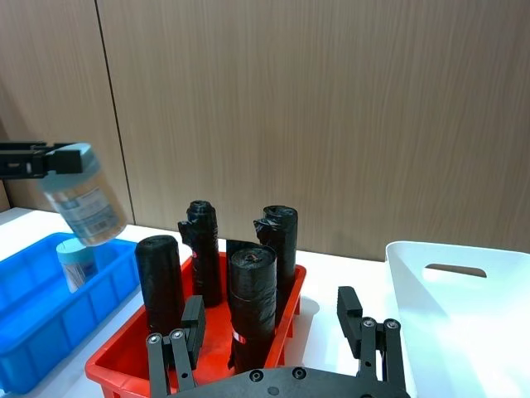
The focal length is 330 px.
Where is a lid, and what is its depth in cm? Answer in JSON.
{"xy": [72, 250], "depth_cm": 49.4}
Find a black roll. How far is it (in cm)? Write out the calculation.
Location: (157, 252)
Endpoints: (141, 287), (182, 283)
Size in pixels = sqrt((182 - 141)^2 + (287 - 283)^2) = 41 px
Physical size: about 4.2 cm
Depth = focal length * physical size / size in pixels = 330 * 4.2 / 41 = 33.8 cm
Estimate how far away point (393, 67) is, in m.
0.493
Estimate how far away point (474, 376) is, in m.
0.379
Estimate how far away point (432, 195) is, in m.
0.542
